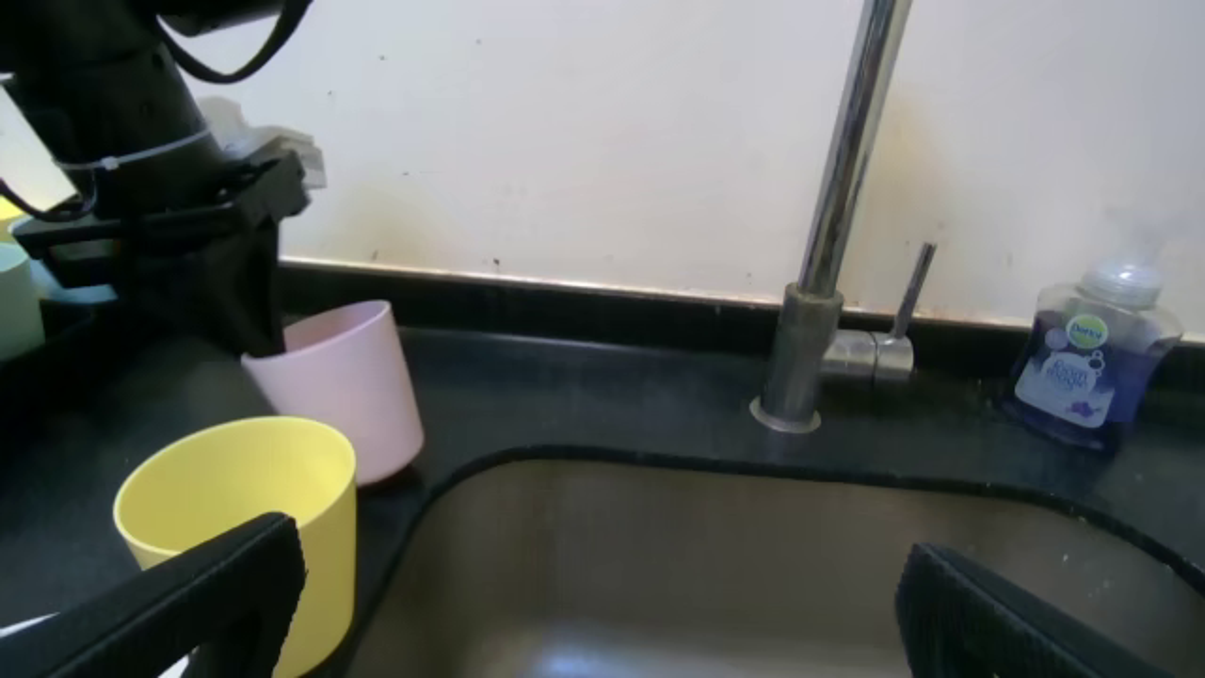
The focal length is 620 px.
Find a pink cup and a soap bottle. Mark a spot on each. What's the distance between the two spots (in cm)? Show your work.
Pink cup: pixel (339, 385), depth ≈ 28.4 cm
Soap bottle: pixel (1089, 358), depth ≈ 38.2 cm
Offset in the image plane ≈ 42.7 cm
Depth offset = 38.2 - 28.4 = 9.8 cm
Distance = sqrt(offset in the image plane^2 + depth offset^2) = sqrt(42.7^2 + 9.8^2) = 43.8 cm
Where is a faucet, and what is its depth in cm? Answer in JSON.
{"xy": [827, 225], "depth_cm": 34.7}
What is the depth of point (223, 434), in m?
0.238
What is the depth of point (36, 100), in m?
0.213
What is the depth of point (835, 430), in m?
0.393
